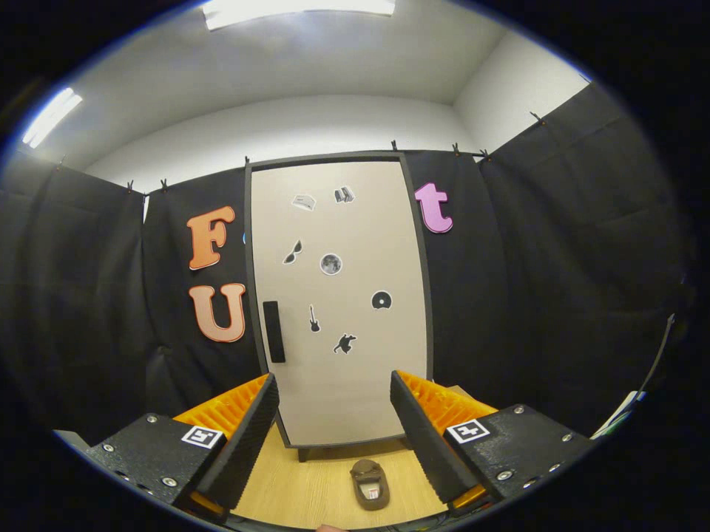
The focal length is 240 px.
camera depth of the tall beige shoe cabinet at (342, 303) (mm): 469
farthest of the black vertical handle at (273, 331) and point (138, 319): point (138, 319)
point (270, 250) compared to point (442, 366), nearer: point (270, 250)
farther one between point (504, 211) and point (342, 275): point (504, 211)
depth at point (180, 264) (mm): 979
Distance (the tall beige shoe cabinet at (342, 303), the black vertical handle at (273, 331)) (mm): 148
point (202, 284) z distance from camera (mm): 972
